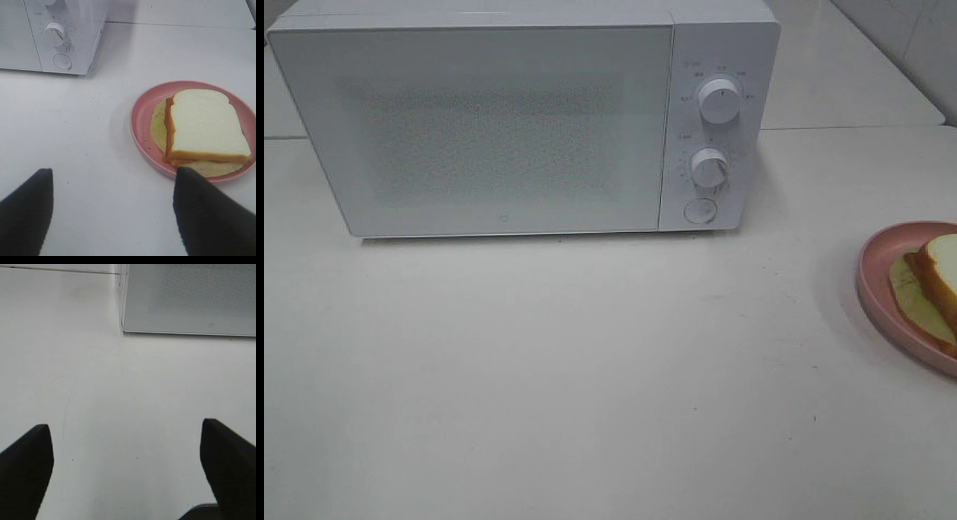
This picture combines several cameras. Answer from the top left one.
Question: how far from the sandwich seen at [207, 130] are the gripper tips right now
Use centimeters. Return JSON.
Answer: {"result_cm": 30.4}

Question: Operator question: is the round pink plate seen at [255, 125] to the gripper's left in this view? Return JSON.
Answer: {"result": false}

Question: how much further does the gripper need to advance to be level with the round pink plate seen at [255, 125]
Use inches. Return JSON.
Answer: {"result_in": 11.7}

